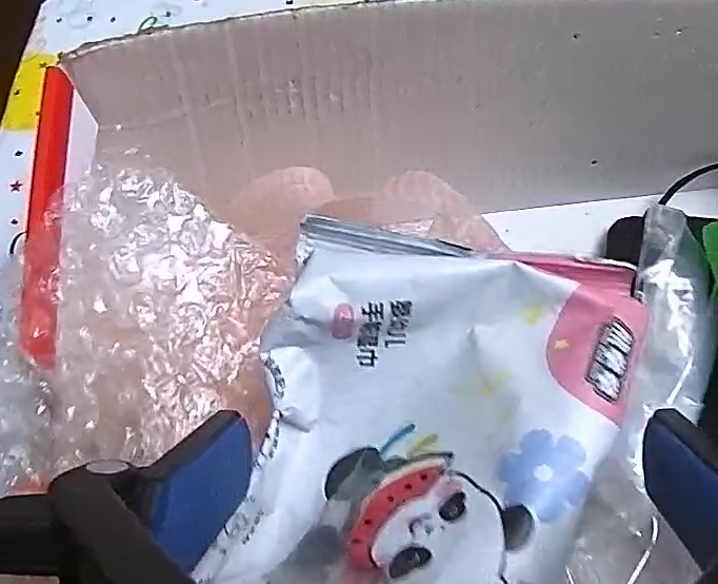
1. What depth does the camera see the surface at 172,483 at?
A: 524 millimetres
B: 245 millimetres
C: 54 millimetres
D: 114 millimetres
D
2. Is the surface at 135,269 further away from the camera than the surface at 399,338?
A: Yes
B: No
A
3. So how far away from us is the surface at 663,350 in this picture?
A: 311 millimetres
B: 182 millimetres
B
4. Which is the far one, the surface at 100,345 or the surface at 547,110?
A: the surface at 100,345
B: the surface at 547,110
B
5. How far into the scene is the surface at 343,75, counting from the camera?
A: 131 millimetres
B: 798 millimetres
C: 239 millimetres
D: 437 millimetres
C
